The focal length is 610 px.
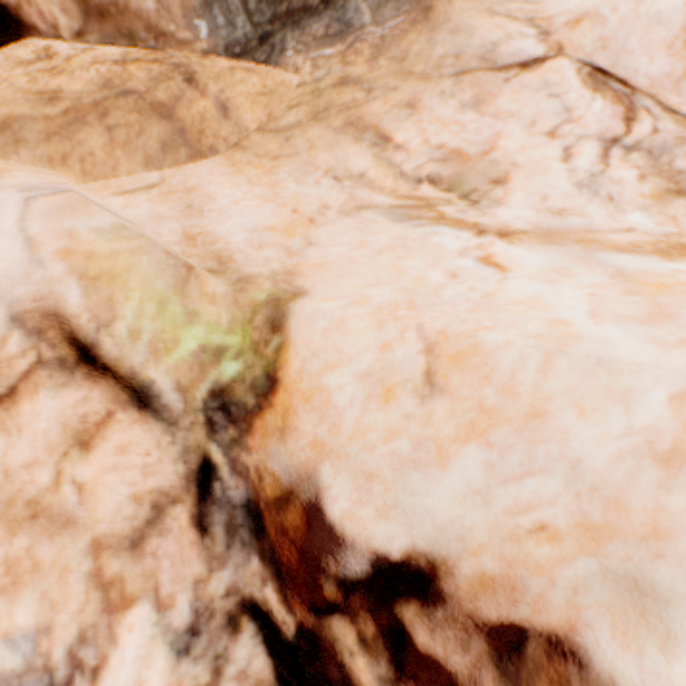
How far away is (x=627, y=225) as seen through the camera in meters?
5.62

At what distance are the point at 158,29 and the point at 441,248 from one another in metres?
6.40

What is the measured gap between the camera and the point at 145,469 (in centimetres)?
478

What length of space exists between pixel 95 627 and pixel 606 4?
8354 mm

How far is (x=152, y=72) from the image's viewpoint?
832 centimetres

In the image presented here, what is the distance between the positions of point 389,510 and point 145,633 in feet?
6.96

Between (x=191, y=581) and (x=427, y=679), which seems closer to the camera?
(x=427, y=679)

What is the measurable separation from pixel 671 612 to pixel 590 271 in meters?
2.71

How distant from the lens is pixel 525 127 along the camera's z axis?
22.3ft

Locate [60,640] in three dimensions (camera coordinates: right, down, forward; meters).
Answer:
(-2.12, 2.25, 4.39)

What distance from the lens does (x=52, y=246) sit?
17.0 feet

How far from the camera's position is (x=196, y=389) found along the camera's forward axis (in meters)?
5.14

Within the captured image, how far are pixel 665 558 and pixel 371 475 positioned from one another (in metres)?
1.90

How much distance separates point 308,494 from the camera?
15.3 ft

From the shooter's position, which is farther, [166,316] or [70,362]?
[166,316]

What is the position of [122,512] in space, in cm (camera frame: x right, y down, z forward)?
(-173, 133, 465)

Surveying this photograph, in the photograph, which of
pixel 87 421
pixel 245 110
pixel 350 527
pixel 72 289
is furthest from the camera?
pixel 245 110

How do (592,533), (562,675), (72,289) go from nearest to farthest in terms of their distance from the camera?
(562,675)
(592,533)
(72,289)

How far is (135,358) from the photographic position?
4.99 meters

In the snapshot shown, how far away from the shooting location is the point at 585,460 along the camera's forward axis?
12.5 feet

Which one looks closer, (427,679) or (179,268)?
(427,679)

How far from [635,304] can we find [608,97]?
3.25m

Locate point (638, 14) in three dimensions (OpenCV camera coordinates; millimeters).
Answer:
(3342, -3693, 7394)
